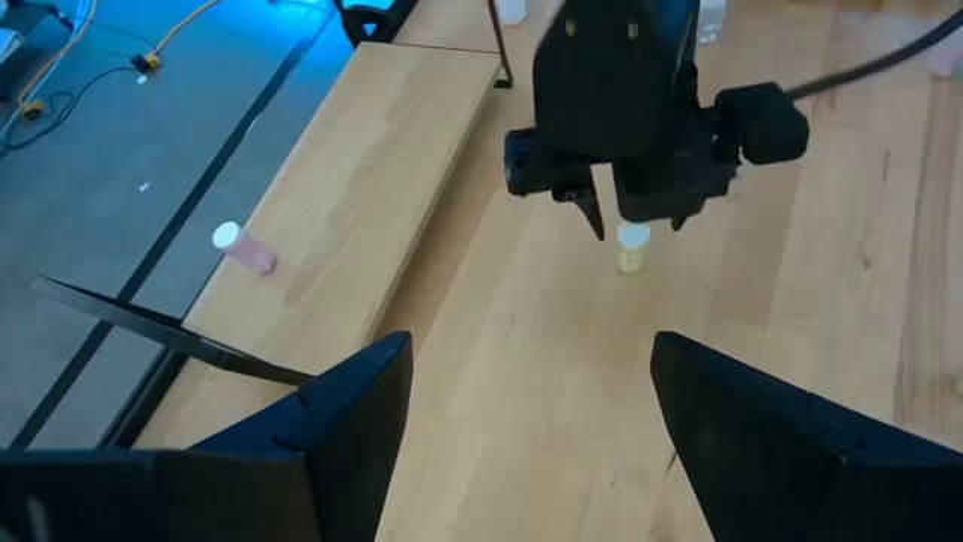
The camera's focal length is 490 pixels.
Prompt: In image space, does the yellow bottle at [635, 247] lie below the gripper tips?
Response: No.

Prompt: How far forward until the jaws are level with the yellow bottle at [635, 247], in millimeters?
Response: About 297 millimeters along the axis.

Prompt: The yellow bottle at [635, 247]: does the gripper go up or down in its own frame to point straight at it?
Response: You'd move down.

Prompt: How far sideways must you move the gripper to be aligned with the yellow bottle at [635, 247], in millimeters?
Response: It's 115 millimeters to the right.

